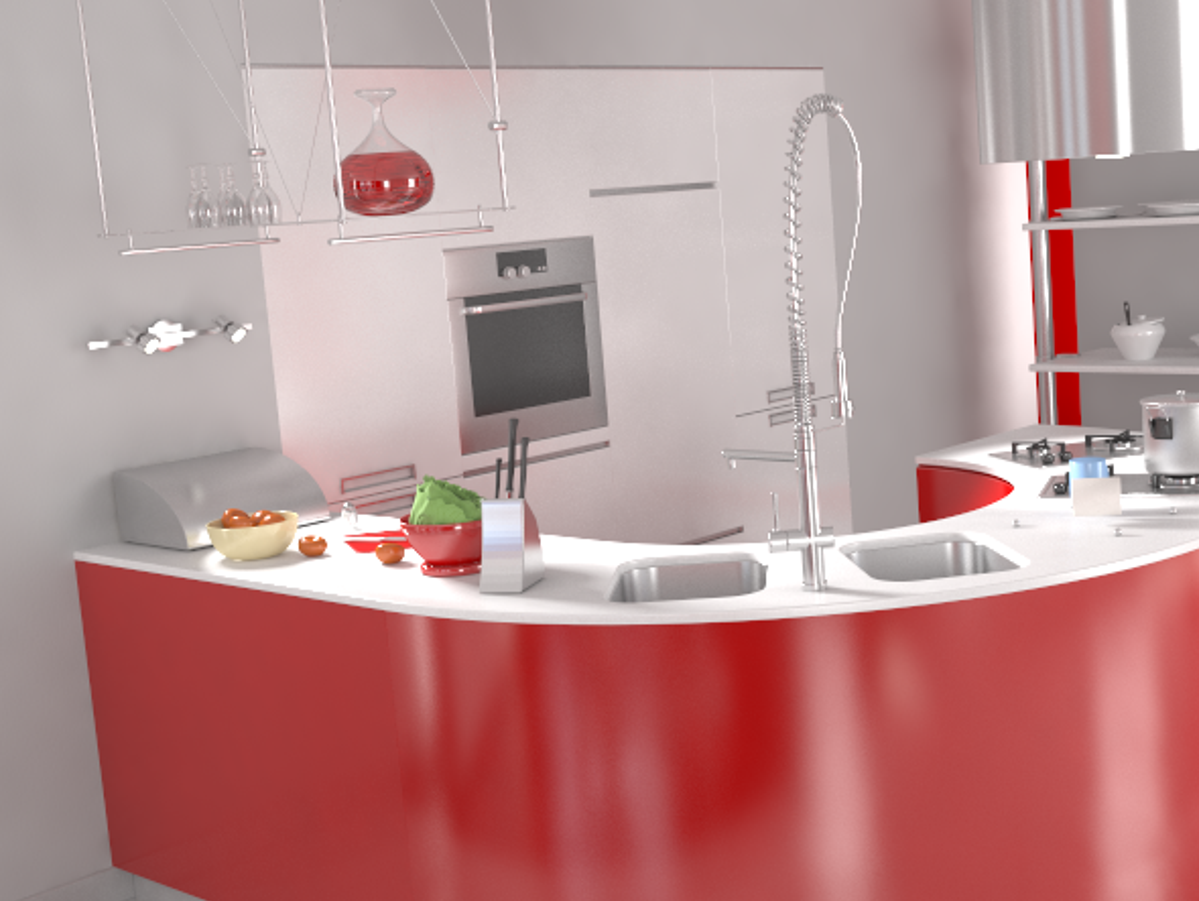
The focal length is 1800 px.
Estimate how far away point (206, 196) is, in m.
4.003
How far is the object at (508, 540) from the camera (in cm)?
359.5
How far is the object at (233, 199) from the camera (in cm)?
411.1
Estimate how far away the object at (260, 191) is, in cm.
404.8
